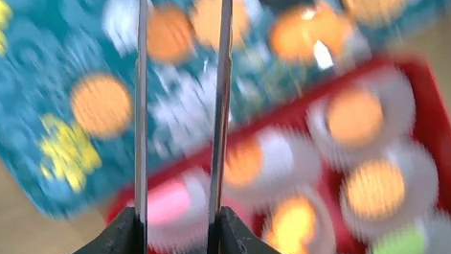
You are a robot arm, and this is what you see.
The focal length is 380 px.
<question>Which side of the image is free of the orange cookie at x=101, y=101, right or left?
A. left
B. right</question>
<answer>B. right</answer>
<question>Starting from the centre of the picture, which direction leads away from the orange cookie, right or left?
A. left
B. right</question>
<answer>B. right</answer>
